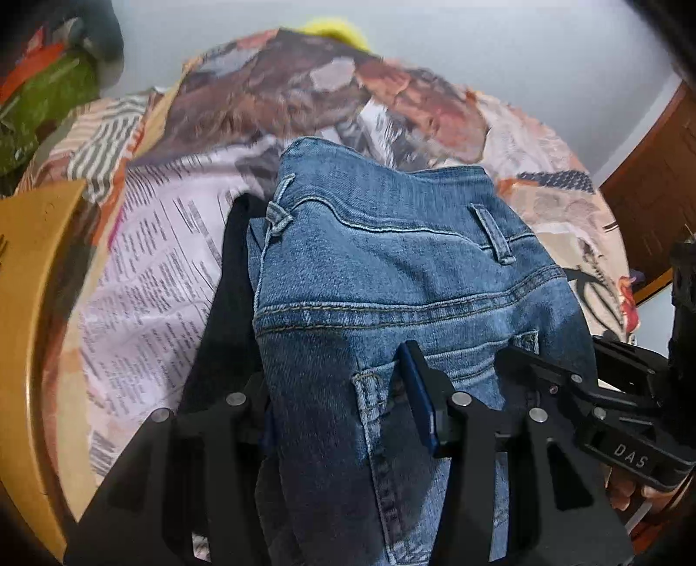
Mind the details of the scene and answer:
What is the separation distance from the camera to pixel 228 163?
7.03 inches

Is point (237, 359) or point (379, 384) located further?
point (237, 359)

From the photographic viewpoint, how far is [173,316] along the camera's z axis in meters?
0.139

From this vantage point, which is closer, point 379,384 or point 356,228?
point 379,384

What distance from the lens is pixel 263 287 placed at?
111 millimetres

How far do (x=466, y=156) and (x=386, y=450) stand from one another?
317 millimetres

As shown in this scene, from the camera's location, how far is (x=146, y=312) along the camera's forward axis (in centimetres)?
13.3

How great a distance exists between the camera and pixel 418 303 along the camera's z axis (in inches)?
4.94

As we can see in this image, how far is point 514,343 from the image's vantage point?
13.8cm

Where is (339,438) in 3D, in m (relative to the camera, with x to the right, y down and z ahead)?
(-0.003, 0.063, 0.095)

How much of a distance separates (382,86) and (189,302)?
0.963 feet

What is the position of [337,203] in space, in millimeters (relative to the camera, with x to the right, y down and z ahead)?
(-5, -39, 131)

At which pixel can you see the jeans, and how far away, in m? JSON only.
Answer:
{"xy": [391, 278], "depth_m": 0.123}

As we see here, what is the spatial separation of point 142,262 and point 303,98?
0.199 metres

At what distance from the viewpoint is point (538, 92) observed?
833 millimetres

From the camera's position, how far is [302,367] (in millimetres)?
97

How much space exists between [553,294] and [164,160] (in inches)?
11.98

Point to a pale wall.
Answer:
(478, 34)

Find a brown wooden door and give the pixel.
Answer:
(648,196)

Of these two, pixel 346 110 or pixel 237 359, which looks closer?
pixel 237 359
